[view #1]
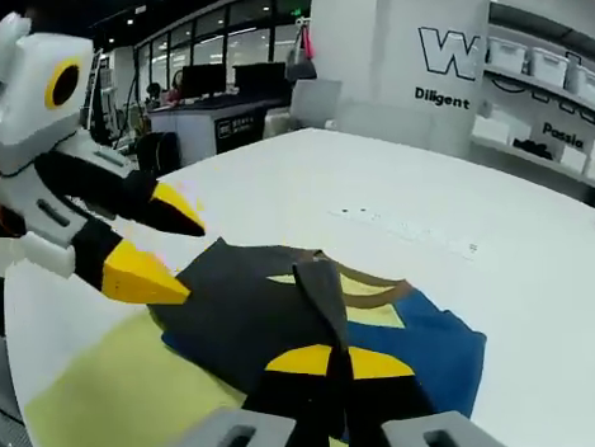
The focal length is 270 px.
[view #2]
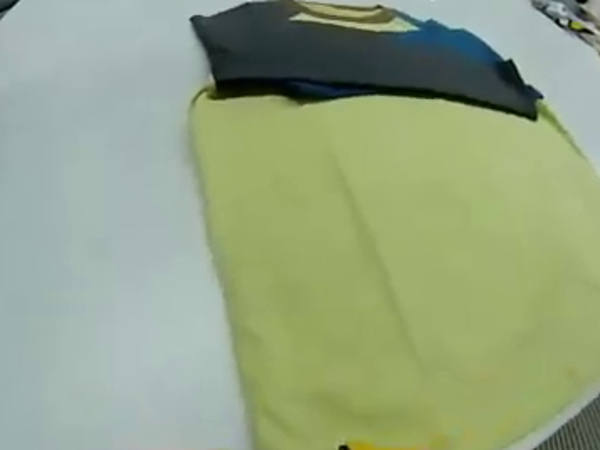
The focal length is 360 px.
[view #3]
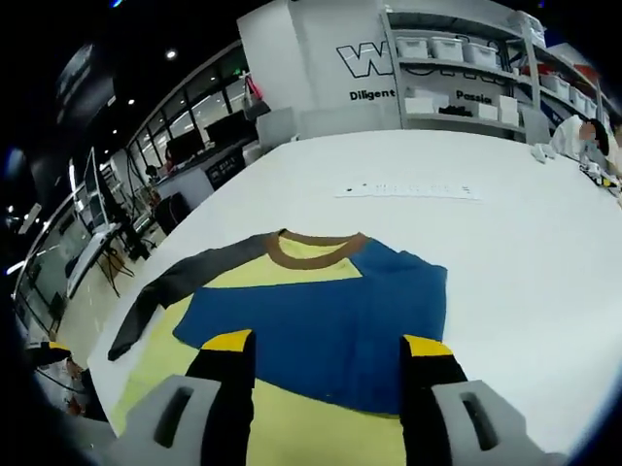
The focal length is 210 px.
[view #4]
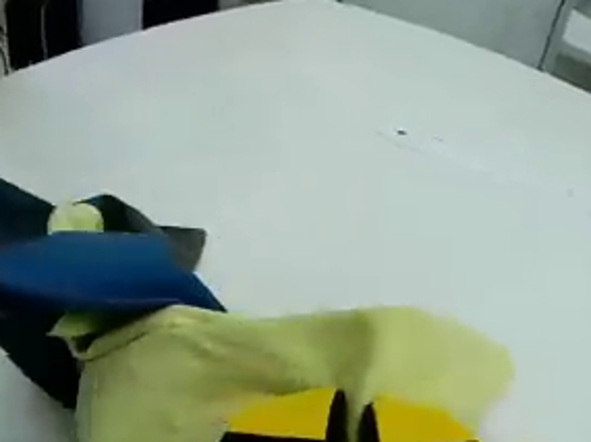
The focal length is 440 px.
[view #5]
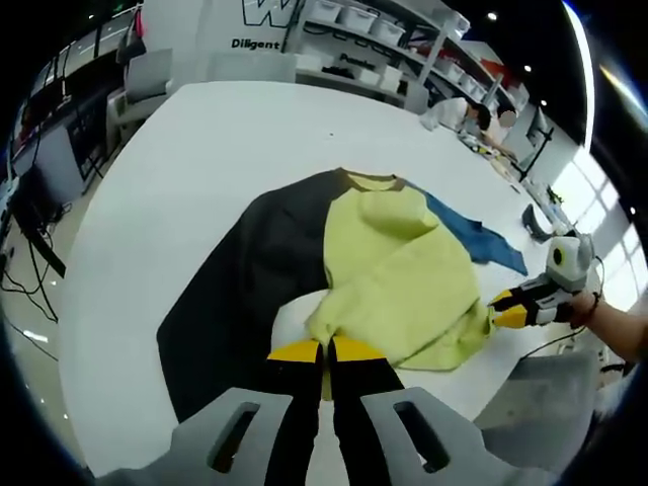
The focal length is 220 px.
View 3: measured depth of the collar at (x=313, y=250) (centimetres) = 27
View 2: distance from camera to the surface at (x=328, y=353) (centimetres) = 14
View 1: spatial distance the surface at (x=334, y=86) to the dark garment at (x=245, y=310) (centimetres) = 219
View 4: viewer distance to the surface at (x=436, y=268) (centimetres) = 31
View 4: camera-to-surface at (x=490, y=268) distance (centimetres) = 32
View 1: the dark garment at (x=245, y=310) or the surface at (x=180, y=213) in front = surface at (x=180, y=213)
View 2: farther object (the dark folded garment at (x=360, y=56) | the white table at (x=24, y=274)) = dark folded garment
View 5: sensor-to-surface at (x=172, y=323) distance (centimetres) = 14
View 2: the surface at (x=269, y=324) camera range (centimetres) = 14
